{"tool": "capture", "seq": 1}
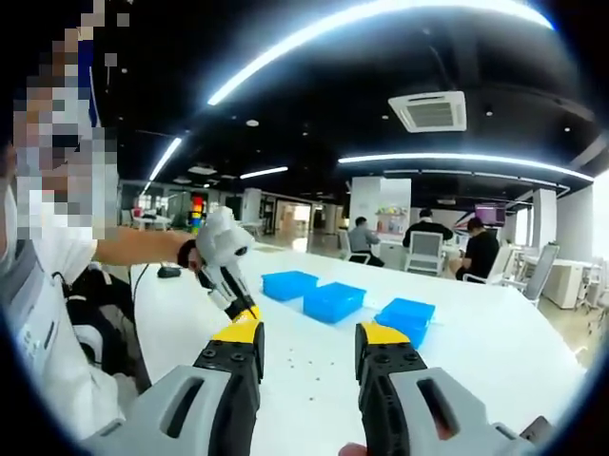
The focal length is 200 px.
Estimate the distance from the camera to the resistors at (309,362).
Around 0.30 m
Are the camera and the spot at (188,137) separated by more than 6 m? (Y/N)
N
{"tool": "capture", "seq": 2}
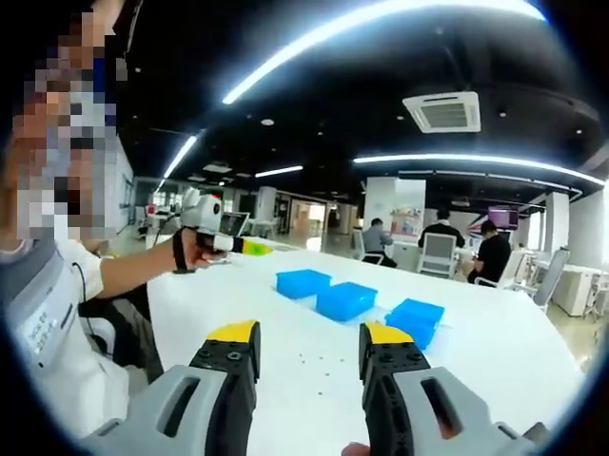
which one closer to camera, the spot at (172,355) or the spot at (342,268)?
The spot at (172,355)
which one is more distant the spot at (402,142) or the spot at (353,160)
The spot at (353,160)
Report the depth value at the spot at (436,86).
Around 1.46 m
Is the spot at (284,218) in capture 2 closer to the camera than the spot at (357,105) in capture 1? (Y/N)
N
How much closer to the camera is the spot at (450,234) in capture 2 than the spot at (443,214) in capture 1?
2.35 m
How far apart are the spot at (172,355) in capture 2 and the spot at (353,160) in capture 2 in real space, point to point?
Around 4.73 m
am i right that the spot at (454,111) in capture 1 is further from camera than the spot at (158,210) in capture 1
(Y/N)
N
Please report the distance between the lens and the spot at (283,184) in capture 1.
Around 4.91 m
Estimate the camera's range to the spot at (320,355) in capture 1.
Around 0.33 m
